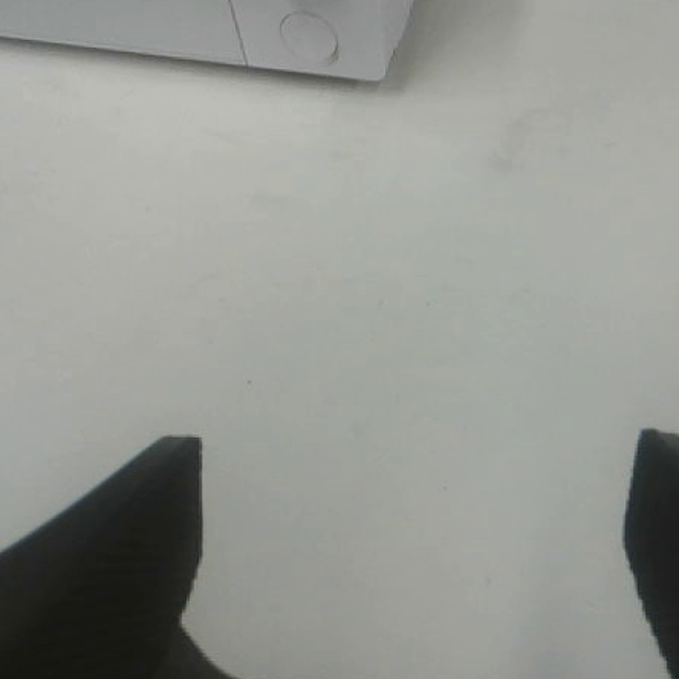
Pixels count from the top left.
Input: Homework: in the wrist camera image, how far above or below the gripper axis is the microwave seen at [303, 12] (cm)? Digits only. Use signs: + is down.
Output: -6.3
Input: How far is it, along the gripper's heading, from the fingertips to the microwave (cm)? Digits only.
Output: 38.2
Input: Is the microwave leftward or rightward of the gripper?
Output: left
